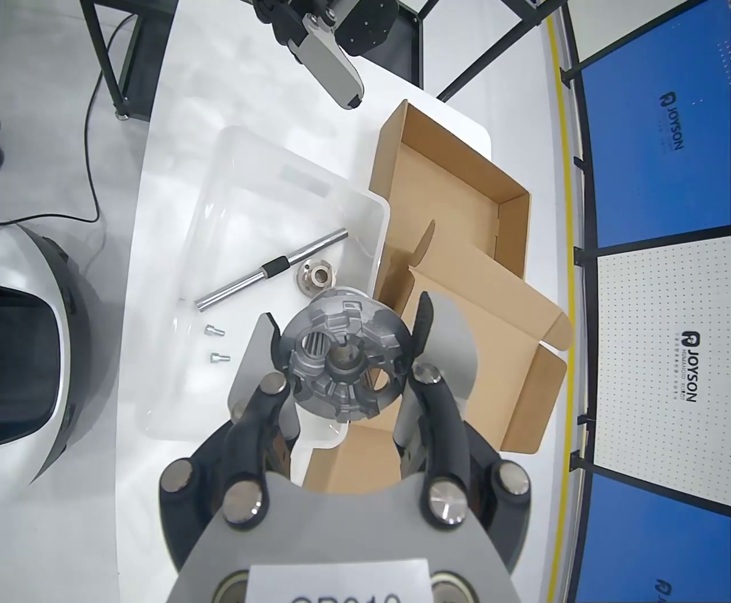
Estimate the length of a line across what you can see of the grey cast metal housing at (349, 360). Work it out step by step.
Real size ≈ 5.3 cm
Edges: (302, 309), (389, 404)
Apparent size = √((389 − 302)² + (404 − 309)²) = 129 px
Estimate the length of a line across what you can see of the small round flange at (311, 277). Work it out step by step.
Real size ≈ 5.4 cm
Edges: (297, 286), (331, 267)
Apparent size = √((331 − 297)² + (286 − 267)²) = 39 px
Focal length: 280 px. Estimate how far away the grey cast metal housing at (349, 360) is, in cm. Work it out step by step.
Distance from the camera = focal length × real size ÷ apparent size = 280 × 5.3 ÷ 129 = 11.5 cm
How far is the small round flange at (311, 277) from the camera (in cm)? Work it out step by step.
Distance from the camera = focal length × real size ÷ apparent size = 280 × 5.4 ÷ 39 = 38.8 cm
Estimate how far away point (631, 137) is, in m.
1.547
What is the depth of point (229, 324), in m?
0.353
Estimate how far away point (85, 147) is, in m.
0.788
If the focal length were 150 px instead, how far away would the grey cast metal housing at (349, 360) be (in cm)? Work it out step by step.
Distance from the camera = focal length × real size ÷ apparent size = 150 × 5.3 ÷ 129 = 6.2 cm
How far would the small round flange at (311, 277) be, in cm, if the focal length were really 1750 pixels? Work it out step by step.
Distance from the camera = focal length × real size ÷ apparent size = 1750 × 5.4 ÷ 39 = 242.3 cm
